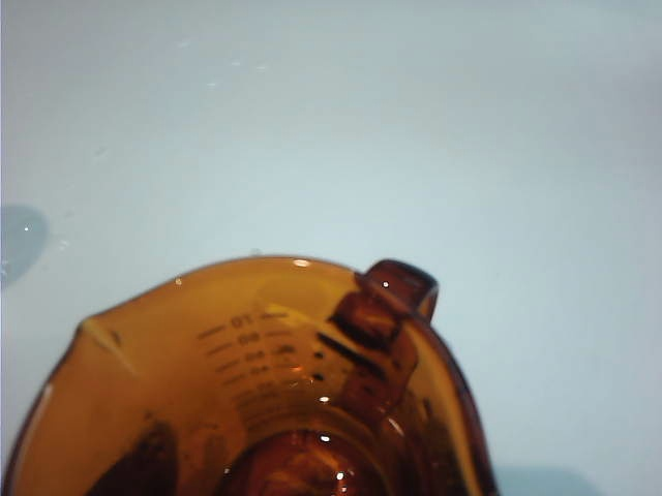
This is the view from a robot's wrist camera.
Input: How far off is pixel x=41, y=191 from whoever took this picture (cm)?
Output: 19 centimeters
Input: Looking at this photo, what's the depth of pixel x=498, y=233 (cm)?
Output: 16 centimeters
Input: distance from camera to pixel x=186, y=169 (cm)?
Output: 19 centimeters
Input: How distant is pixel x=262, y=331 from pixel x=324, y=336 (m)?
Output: 0.01 meters
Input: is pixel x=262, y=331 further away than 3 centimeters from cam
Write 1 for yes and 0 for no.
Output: 1
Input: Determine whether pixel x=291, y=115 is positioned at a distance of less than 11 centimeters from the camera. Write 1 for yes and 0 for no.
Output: 0
